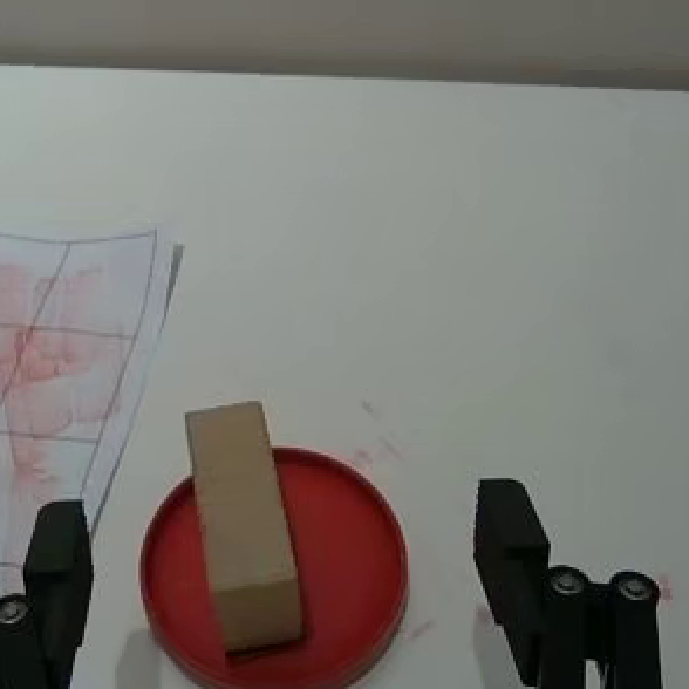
Query: closest to cam between the stamp at (242, 526) and the tabletop at (683, 261)? Reply in plain English.
Result: The stamp is the nearer one.
Query: how long the stamp at (242, 526) in real life
Reply in plain English.
Result: Looks like 5.6 centimeters.
Query: How wide is the stamp at (242, 526), so I know how far to open the claw? Reply in plain English.
Result: About 1.8 centimeters, judging by the image.
Query: The stamp at (242, 526) from the tabletop at (683, 261), distance? Reply in plain English.
Result: It's about 17.7 centimeters.
